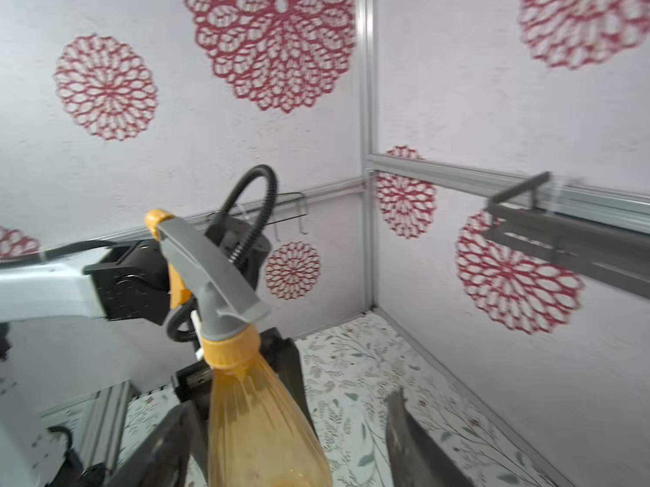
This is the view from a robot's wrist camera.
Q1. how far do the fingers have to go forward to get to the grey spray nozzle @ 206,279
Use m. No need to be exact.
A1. 0.06

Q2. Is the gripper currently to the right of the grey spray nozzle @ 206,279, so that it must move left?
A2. Yes

